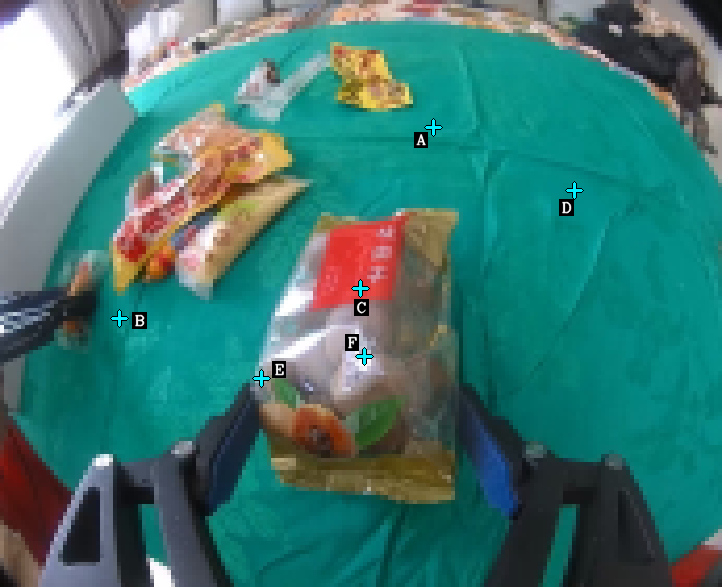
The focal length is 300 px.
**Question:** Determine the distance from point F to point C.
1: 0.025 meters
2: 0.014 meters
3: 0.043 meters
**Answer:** 1: 0.025 meters

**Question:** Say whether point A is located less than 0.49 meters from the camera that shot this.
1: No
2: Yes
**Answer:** 2: Yes

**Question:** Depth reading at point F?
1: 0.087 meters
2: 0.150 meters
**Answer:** 1: 0.087 meters

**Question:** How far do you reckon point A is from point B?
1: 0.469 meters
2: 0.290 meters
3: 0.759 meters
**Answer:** 2: 0.290 meters

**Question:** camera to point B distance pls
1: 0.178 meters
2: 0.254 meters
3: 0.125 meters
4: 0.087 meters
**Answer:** 1: 0.178 meters

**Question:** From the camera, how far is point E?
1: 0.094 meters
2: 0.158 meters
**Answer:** 1: 0.094 meters

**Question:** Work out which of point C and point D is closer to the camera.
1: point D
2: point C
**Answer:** 2: point C

